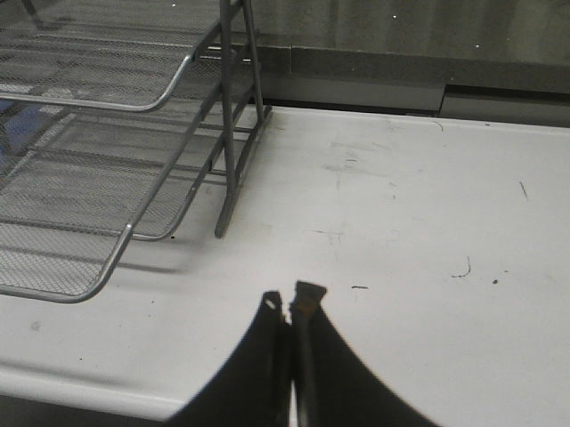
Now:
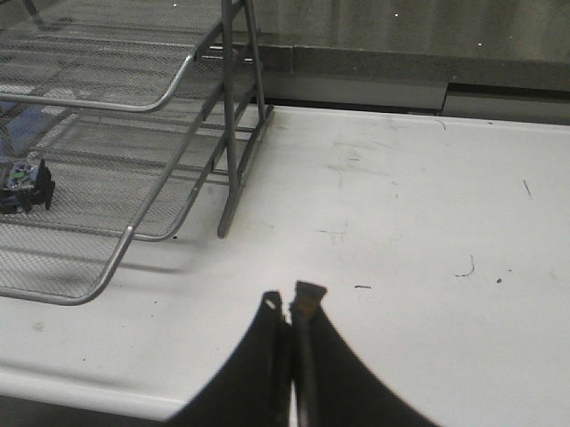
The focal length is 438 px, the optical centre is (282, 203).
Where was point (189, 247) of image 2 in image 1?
[186, 247]
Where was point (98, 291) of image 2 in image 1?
[97, 288]
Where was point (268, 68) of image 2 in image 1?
[266, 69]
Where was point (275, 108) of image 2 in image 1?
[273, 108]
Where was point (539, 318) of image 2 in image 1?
[534, 319]
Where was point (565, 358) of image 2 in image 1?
[560, 359]
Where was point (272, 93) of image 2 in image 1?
[271, 94]
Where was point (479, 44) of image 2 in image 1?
[477, 46]
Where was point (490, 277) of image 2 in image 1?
[486, 278]
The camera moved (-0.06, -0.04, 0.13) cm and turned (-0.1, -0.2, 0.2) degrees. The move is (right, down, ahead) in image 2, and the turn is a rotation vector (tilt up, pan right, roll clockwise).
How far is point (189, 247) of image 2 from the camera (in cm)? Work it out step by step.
In image 1: (186, 247)
Lens distortion: small
With the camera's turn undone = (186, 247) rotated by (0.1, 0.2, -0.2) degrees = (188, 247)
Parallax in x = 188 - 189 = -1 px, too small to triangulate
Estimated depth ≈ 45.2 cm
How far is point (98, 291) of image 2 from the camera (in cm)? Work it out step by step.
In image 1: (97, 288)
Lens distortion: small
With the camera's turn undone = (97, 288) rotated by (0.1, 0.2, -0.2) degrees = (99, 288)
Parallax in y = 288 - 291 = -3 px, too small to triangulate
Estimated depth ≈ 28.7 cm
